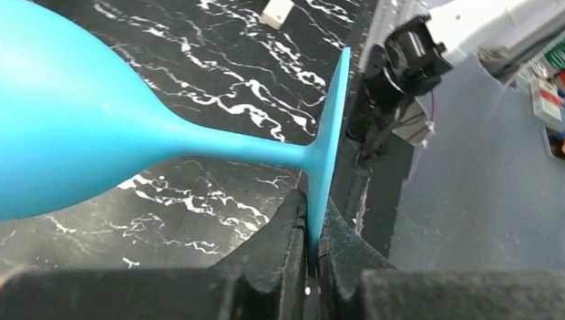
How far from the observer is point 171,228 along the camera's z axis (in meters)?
0.417

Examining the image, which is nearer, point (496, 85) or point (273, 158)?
point (273, 158)

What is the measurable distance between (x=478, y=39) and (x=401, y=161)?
0.203m

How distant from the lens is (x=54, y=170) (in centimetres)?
12.1

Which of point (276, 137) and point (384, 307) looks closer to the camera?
point (384, 307)

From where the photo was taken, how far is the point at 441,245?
1.794ft

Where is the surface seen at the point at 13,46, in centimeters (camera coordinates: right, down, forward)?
(-7.3, -3.1, 11.3)

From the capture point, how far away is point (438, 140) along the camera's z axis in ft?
2.062

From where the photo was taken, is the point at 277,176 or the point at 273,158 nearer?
the point at 273,158

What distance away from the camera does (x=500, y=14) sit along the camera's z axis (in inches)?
16.56

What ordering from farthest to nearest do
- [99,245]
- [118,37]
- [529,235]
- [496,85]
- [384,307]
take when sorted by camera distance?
[496,85] > [529,235] > [118,37] > [99,245] > [384,307]

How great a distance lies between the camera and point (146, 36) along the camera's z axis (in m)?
0.493

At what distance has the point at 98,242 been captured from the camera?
15.24 inches

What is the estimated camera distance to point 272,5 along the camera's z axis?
1.897 ft

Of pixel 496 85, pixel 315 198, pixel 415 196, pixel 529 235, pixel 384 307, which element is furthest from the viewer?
pixel 496 85

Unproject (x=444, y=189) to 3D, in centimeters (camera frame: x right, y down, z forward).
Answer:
(25.1, 4.5, 59.1)

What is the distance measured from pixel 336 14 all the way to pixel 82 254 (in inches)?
20.11

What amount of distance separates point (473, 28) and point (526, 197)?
37.9 centimetres

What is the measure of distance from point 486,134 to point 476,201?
0.487ft

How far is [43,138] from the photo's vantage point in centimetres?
11.6

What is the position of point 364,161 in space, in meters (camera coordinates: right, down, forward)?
(0.116, 0.003, 0.549)

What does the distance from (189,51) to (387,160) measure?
12.25 inches

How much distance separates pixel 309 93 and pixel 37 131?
46.7 cm
